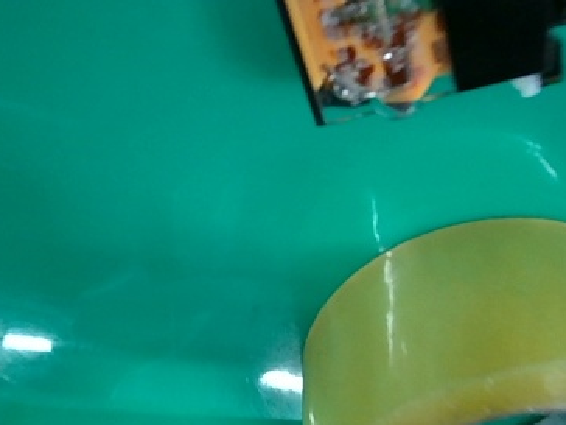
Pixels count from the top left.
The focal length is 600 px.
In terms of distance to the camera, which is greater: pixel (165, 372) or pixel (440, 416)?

pixel (165, 372)

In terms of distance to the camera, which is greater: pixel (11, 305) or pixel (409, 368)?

pixel (11, 305)

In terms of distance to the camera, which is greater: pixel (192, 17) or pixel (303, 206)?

pixel (303, 206)

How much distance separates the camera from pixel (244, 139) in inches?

5.4

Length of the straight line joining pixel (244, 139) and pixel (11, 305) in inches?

3.3

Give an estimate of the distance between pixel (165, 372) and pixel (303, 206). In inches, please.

2.9

